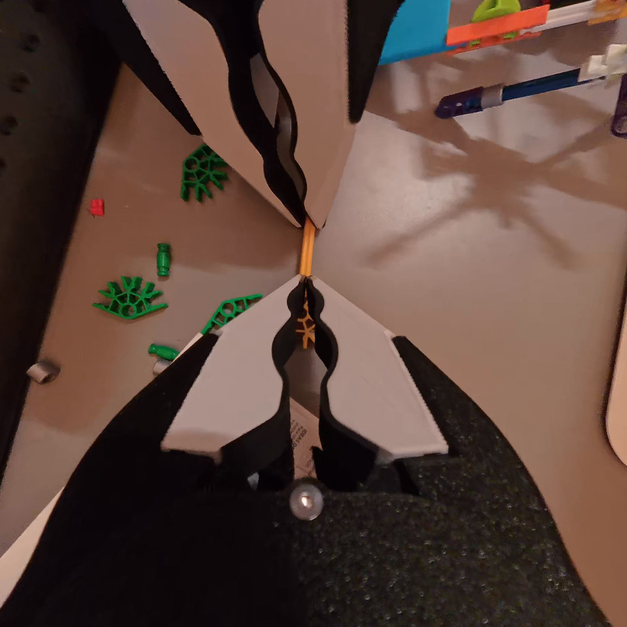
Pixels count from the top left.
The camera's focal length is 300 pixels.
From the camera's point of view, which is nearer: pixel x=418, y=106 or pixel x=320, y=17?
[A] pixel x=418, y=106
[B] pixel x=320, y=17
B
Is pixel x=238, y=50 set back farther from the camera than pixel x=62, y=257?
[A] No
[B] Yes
A
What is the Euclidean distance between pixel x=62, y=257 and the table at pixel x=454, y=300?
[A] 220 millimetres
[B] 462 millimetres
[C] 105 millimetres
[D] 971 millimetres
A
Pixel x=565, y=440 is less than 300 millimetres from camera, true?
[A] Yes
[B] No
A
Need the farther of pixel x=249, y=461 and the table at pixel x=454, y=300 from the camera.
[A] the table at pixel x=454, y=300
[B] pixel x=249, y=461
A
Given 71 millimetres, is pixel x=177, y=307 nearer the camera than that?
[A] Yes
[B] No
B
